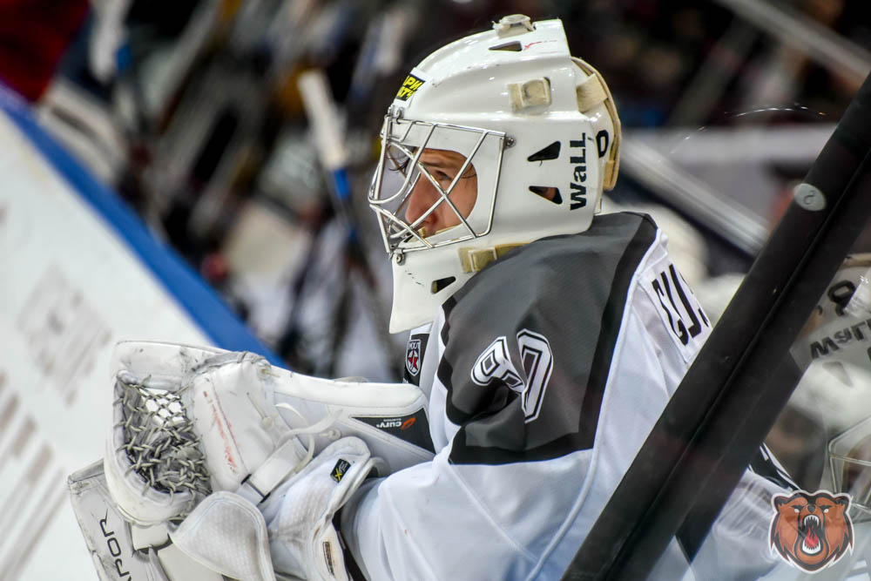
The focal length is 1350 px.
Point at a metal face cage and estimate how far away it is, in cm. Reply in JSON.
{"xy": [414, 170], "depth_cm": 139.5}
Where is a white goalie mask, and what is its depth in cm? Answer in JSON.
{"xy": [494, 151], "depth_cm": 134.3}
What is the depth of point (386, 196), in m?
1.45
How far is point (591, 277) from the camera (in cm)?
124.7
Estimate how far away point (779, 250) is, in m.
0.99
